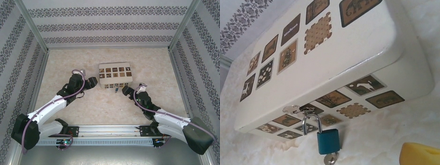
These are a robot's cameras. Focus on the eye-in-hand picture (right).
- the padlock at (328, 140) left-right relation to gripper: Right.
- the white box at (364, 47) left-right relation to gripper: Right.
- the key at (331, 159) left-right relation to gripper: Right.
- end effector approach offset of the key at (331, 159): 8.8 centimetres.
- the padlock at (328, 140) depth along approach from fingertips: 8.8 centimetres.
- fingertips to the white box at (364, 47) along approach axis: 6.4 centimetres.
